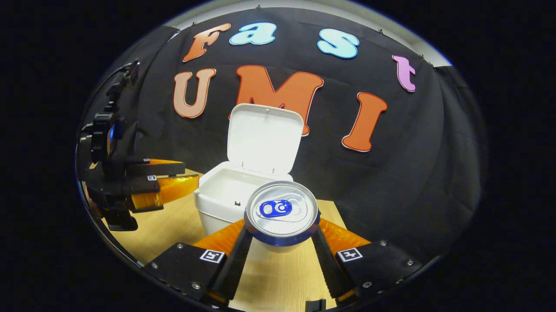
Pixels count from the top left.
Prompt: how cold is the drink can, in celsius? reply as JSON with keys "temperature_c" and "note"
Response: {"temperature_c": null, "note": "can't tell temperature from a photo"}

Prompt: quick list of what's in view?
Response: can, white lidded bin, gripper fingers, table, colorful letters, black curtain

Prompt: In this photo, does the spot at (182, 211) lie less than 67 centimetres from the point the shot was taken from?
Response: yep

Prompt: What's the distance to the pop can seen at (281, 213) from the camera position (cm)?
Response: 10.3 centimetres

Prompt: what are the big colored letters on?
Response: the black curtain backdrop

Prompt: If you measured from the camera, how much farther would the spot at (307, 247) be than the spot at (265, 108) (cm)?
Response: 8.1 centimetres

